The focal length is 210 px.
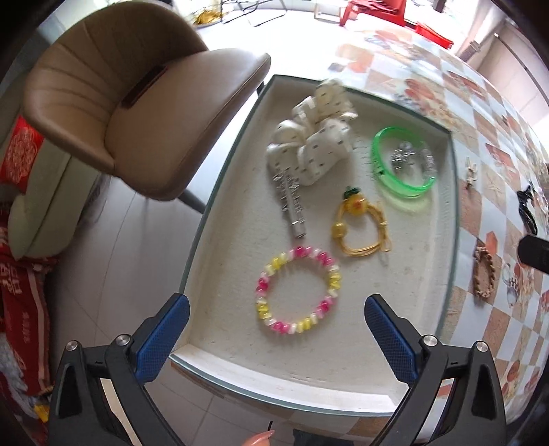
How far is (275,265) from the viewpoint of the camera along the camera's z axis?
0.17 metres

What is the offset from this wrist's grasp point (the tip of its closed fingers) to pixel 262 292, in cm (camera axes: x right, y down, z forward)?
(-1.2, 1.2, 3.7)

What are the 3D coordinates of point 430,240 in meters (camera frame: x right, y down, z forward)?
(0.152, 0.006, 0.170)

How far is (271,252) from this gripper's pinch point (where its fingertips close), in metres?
0.05

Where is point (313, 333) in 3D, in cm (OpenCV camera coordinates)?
(3.1, 8.4, 16.3)

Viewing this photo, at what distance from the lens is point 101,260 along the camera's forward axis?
2.709 feet

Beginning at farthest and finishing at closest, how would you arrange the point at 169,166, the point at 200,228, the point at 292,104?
1. the point at 169,166
2. the point at 292,104
3. the point at 200,228

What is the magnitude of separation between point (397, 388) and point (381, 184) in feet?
0.67

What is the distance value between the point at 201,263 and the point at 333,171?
143 millimetres

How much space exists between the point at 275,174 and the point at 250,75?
1.295ft

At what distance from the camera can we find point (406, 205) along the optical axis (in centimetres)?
17.7

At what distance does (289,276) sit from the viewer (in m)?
0.17

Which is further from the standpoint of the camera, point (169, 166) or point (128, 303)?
point (128, 303)

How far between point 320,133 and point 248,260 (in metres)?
0.12

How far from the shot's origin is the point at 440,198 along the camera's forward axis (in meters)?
0.18

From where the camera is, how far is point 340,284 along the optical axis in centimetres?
16.9

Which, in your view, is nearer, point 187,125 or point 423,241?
point 423,241

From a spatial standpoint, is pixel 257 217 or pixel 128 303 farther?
pixel 128 303

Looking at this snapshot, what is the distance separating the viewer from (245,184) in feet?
0.63

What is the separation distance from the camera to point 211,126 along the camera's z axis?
0.38m

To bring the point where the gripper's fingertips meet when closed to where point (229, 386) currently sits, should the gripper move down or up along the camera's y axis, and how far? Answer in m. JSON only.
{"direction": "down", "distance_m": 0.083}

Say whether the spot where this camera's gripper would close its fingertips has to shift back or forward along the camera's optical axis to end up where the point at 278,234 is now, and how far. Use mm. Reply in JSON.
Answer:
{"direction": "forward", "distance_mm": 50}

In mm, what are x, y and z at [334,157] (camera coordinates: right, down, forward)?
(49, -66, 168)

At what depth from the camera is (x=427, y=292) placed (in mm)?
161

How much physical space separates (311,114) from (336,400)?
0.846ft

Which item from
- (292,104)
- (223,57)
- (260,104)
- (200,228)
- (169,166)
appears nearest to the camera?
(200,228)

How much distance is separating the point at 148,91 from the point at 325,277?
0.65 m
